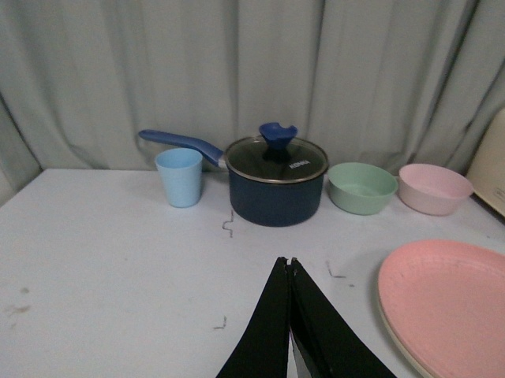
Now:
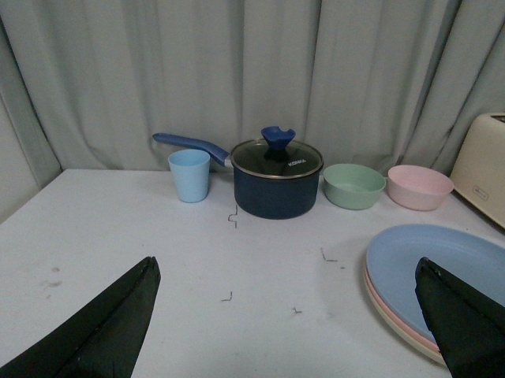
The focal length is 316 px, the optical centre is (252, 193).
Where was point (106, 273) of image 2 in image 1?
[83, 294]
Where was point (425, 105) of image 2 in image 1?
[442, 98]
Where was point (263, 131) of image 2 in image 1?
[261, 128]
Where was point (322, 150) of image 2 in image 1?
[327, 148]
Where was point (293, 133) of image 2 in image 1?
[295, 130]
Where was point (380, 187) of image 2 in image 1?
[391, 191]
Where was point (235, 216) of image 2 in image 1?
[231, 223]
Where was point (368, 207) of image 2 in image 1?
[377, 212]
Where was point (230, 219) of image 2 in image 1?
[224, 227]
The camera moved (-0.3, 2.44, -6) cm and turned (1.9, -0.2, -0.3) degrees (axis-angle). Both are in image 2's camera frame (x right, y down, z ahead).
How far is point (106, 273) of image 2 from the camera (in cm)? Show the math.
Match in image 1: (83, 294)
Lens distortion: small
With the camera's turn undone = (83, 294) rotated by (-1.9, 0.2, 0.3) degrees = (82, 305)
Parallax in y = 305 - 273 = 32 px
Pixels from centre = 305 - 193 = 112 px
Depth = (focal length · move down - pixels from centre · move ahead) / parallax = (316 · 2.44 - 112 · (-6)) / 32 = (771.04 - (-672)) / 32 = 1443.04 / 32 = 45.1 cm
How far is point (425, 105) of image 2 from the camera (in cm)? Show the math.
Match in image 1: (442, 98)
Lens distortion: small
With the camera's turn undone = (442, 98) rotated by (-1.9, 0.2, 0.3) degrees = (442, 110)
Parallax in x = 442 - 425 = 17 px
Pixels from centre = 442 - 252 = 190 px
Depth = (focal length · move right - pixels from centre · move ahead) / parallax = (316 · (-0.3) - 190 · (-6)) / 17 = (-94.8 - (-1140)) / 17 = 1045.2 / 17 = 61.5 cm
